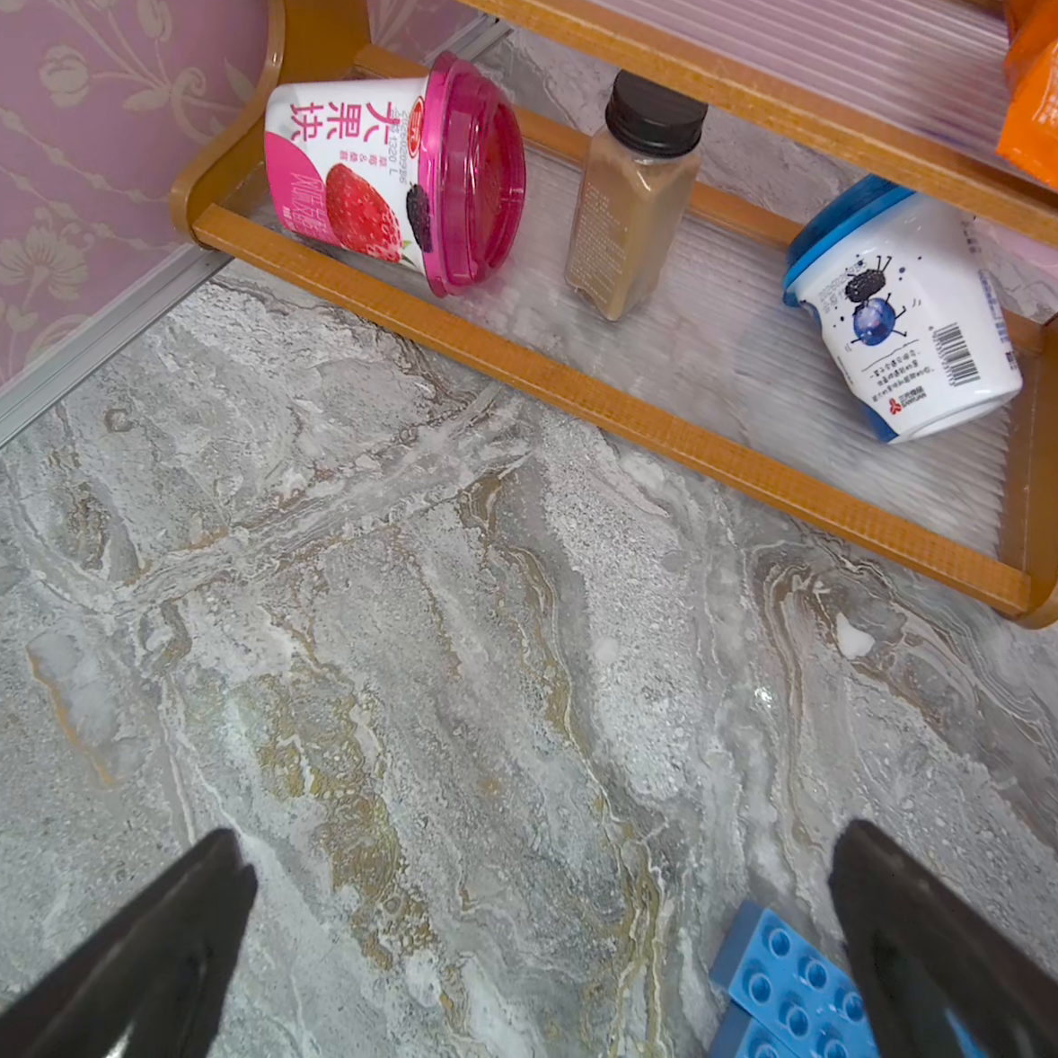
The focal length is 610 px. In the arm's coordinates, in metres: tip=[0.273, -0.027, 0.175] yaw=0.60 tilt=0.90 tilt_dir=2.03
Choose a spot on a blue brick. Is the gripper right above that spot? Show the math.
Blue brick: at (792, 992)
Going straight down, the gripper lands at: (471, 821)
Gap right in the picture ≈ 0.119 m
Gap up in the picture ≈ -0.053 m
Picture right, in the arm's axes = (cos(yaw), sin(yaw)) = (cos(0.60), sin(0.60)) = (0.825, 0.565)
Picture up, in the arm's axes = (-sin(yaw), cos(yaw)) = (-0.565, 0.825)
Move = gap right × picture right + gap up × picture up = 0.119 × (0.825, 0.565) + (-0.053) × (-0.565, 0.825) = (0.128, 0.024) m
New position = tip + move = (0.273, -0.027) + (0.128, 0.024) = (0.401, -0.003) m
Length of the move = √(0.128² + 0.024²) = 0.130 m
Lined up (within 0.02 m)? 0.130 ≥ 0.02, so no
